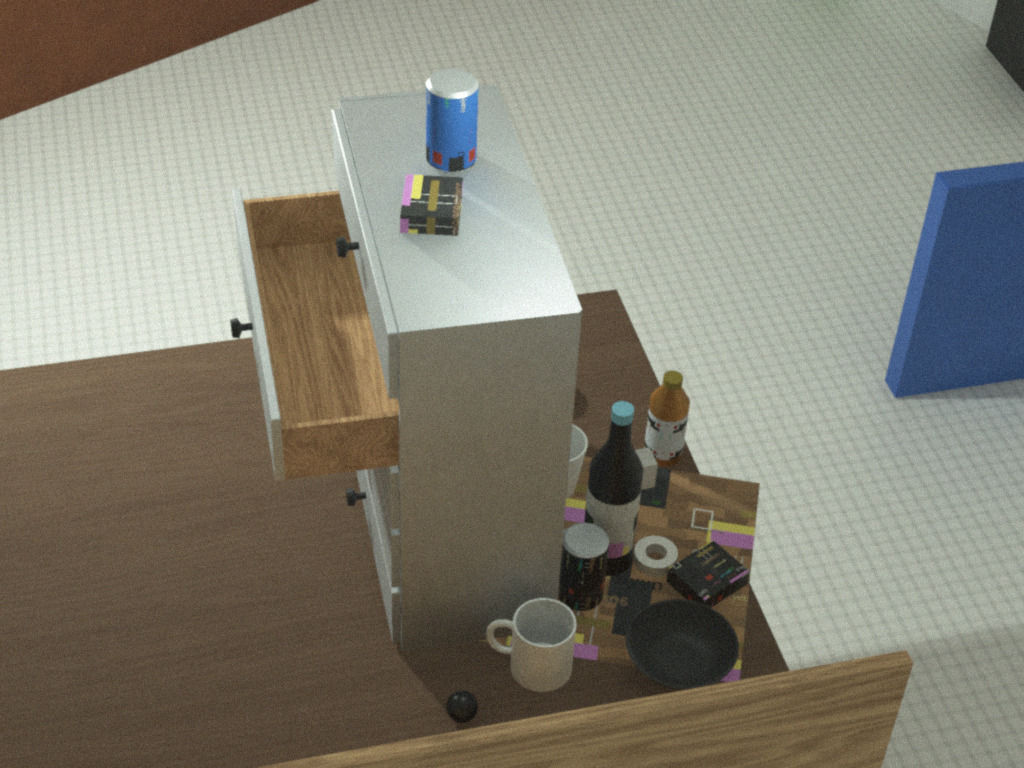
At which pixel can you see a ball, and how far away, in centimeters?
[462, 706], 231.8 centimeters

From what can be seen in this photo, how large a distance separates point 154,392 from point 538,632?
786 mm

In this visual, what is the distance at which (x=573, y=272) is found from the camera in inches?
159.51

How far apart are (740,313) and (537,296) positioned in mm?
1939

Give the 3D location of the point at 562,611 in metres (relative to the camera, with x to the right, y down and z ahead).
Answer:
(0.069, 0.311, 2.386)

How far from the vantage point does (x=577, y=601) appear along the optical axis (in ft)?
8.13

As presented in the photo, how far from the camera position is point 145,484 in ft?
8.69

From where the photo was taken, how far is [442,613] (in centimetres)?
239.2

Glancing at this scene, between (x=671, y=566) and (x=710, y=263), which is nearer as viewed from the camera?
(x=671, y=566)

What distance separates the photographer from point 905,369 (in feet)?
12.19

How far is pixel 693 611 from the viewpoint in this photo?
2463 mm

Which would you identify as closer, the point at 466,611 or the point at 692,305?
the point at 466,611

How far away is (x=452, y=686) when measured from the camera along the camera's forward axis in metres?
2.39

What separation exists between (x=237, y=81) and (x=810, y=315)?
1659 mm

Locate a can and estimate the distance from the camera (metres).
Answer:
(451, 120), 2.207 metres

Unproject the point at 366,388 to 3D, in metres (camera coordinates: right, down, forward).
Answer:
(-0.192, 0.006, 2.296)

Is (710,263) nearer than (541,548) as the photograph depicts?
No

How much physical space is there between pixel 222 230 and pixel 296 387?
74.99 inches

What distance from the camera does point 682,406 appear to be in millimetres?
2644
